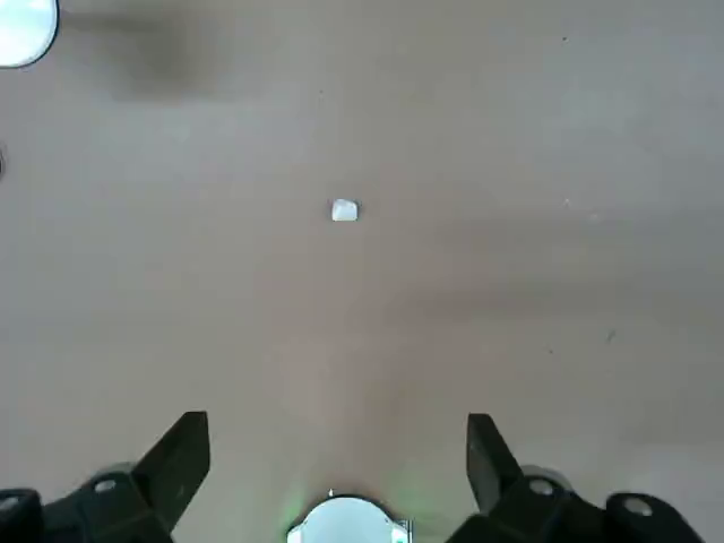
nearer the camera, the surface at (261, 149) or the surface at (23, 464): The surface at (261, 149).
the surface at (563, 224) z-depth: 576 mm.
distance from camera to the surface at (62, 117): 547 mm.
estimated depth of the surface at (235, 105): 541 mm.
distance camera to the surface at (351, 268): 590 mm.
